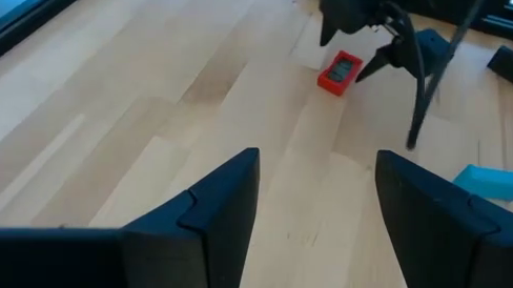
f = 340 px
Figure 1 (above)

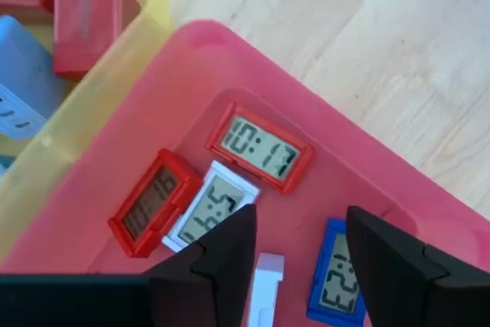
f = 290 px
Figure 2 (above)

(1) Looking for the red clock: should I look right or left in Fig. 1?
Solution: right
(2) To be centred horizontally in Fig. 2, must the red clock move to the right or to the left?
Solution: right
